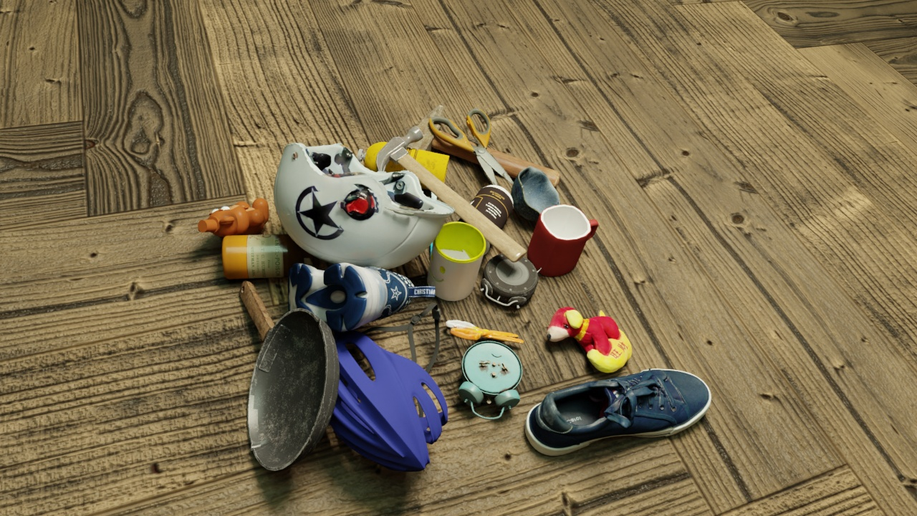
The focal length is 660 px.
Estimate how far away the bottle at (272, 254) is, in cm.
103.6
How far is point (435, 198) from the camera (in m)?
1.140
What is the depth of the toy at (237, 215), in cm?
105.2
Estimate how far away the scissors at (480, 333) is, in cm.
102.8
